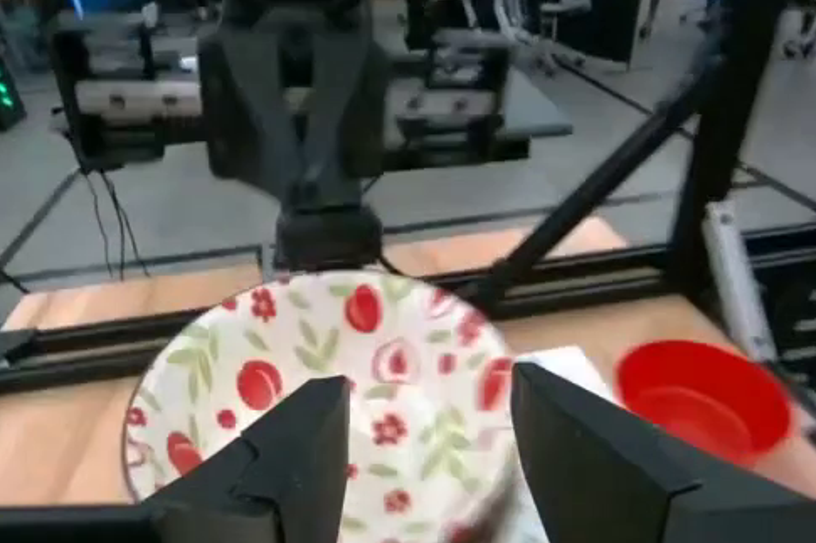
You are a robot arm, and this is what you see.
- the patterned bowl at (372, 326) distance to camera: 19 cm
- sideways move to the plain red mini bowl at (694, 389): Right: 25 cm
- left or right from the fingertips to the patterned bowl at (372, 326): Left
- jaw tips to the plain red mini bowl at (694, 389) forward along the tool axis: 28 cm
